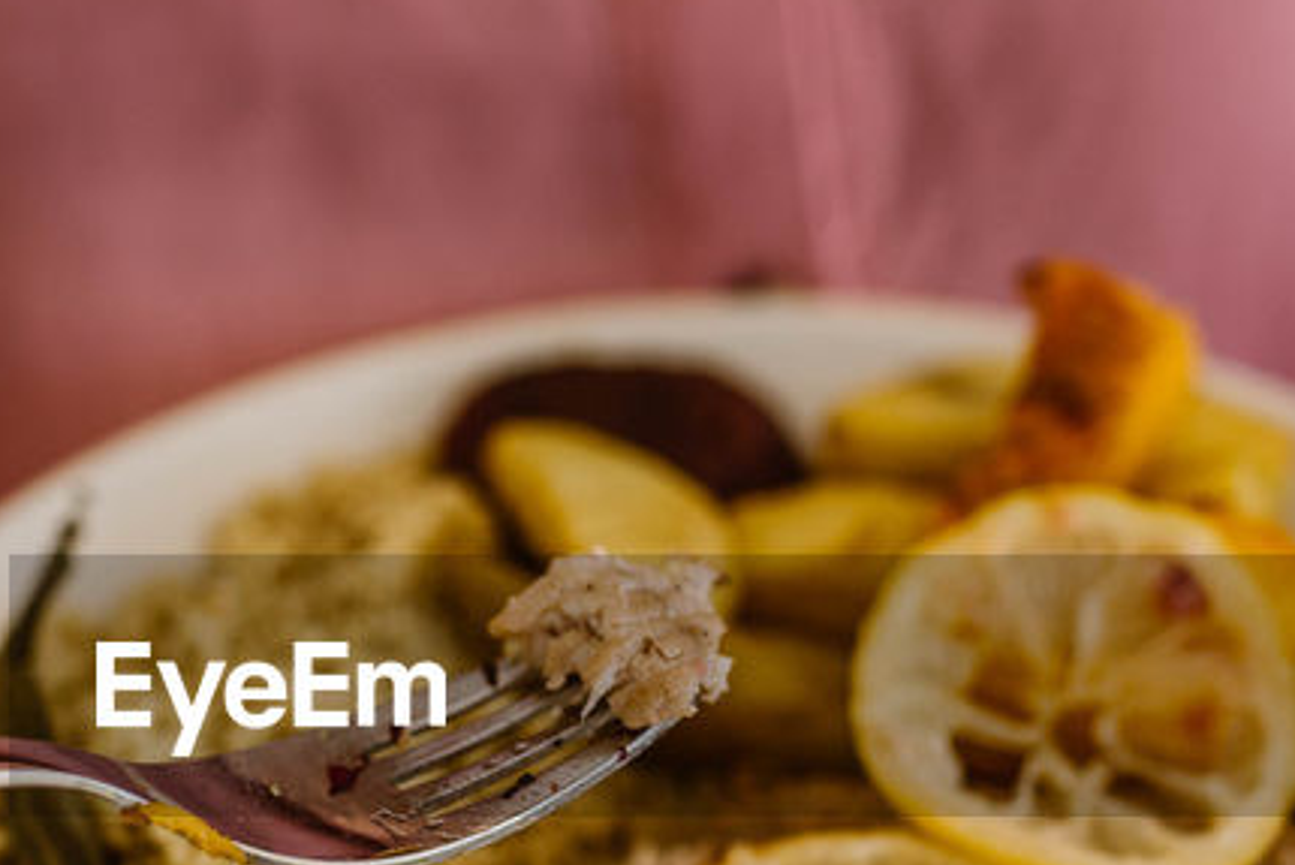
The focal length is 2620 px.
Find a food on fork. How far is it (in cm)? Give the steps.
Position in the image: (624, 634)
Edge pixels: (495, 613), (733, 661)
Apparent size = sqrt((733 - 495)^2 + (661 - 613)^2) = 243 px
Actual size ≈ 3.2 cm
Distance from the camera = focal length * actual size / apparent size = 2620 * 3.2 / 243 = 34.5 cm
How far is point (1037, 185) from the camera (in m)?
0.487
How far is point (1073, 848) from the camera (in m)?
0.361
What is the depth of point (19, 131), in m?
0.475
